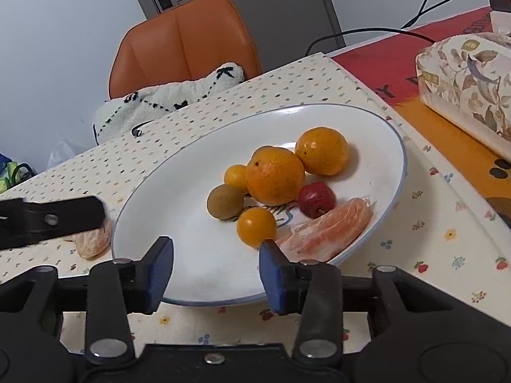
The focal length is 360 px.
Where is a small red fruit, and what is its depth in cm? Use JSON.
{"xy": [317, 199], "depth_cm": 22.0}
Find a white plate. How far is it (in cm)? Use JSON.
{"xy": [213, 268], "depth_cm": 22.9}
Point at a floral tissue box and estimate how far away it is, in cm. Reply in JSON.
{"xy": [487, 82], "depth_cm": 18.8}
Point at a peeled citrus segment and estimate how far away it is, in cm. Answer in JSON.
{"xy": [322, 238], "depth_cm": 17.7}
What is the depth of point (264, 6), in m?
1.66
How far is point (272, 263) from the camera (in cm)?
10.7
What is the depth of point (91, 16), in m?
1.63
